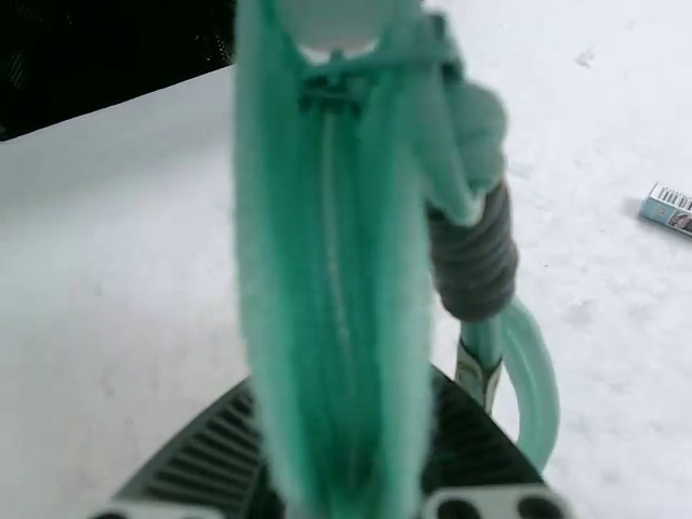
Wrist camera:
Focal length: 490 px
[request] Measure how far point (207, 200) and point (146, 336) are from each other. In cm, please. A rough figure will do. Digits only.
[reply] 11
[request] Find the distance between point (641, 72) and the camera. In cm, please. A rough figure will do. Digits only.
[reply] 39
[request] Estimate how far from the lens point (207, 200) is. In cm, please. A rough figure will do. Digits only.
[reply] 35
